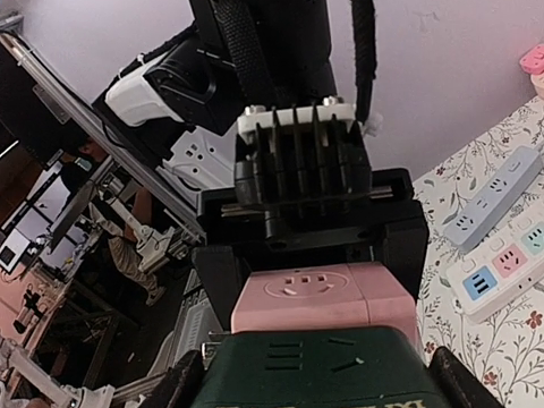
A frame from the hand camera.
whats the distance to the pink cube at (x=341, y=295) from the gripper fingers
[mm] about 34 mm
